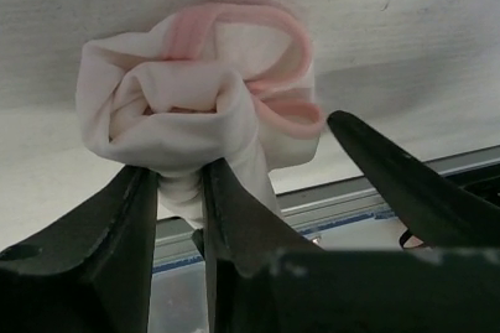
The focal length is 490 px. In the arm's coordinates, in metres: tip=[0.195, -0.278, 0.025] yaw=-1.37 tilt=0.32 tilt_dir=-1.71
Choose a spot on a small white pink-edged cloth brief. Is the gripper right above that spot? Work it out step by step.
Small white pink-edged cloth brief: at (193, 92)
Going straight down, the gripper lands at: (181, 154)
Error right in the image: about 0.005 m
Error up in the image: about 0.029 m
Image right, in the arm's axes = (cos(yaw), sin(yaw)) = (cos(-1.37), sin(-1.37)) = (0.199, -0.980)
Image up, in the arm's axes = (-sin(yaw), cos(yaw)) = (0.980, 0.199)
Move = error right * image right + error up * image up = 0.005 * (0.199, -0.980) + 0.029 * (0.980, 0.199) = (0.029, 0.001) m
New position = tip + move = (0.195, -0.278) + (0.029, 0.001) = (0.224, -0.277) m
Length of the move = sqrt(0.029^2 + 0.001^2) = 0.029 m
Lined up (within 0.02 m)? 0.029 >= 0.02, so no
